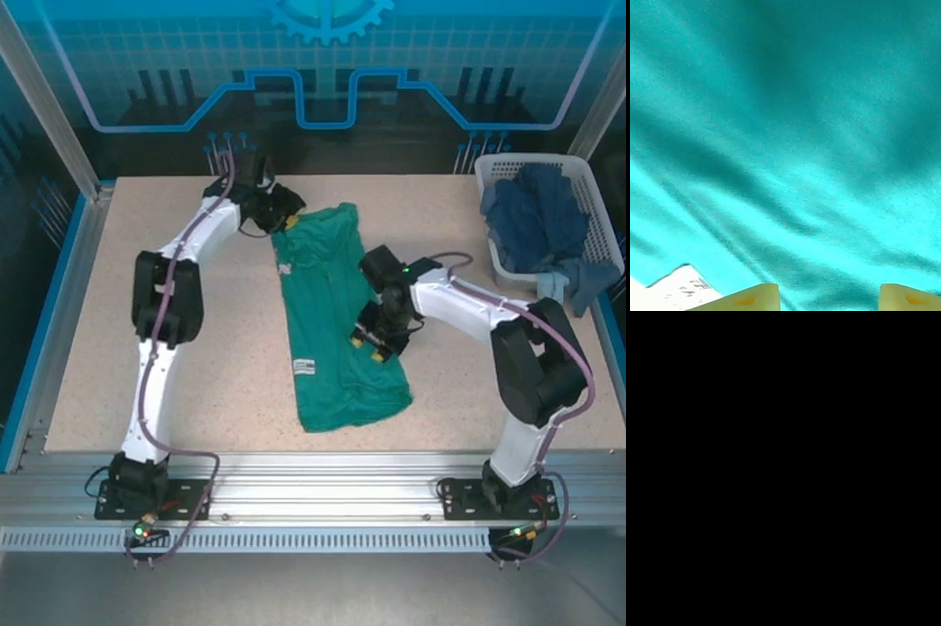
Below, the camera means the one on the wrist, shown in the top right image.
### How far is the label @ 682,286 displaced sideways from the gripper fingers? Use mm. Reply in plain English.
The left-right offset of the label @ 682,286 with respect to the end effector is 85 millimetres to the left.

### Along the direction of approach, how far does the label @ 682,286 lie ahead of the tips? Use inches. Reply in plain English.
Projected onto the approach axis, the distance from the fingertips to the label @ 682,286 comes to 3.0 inches.

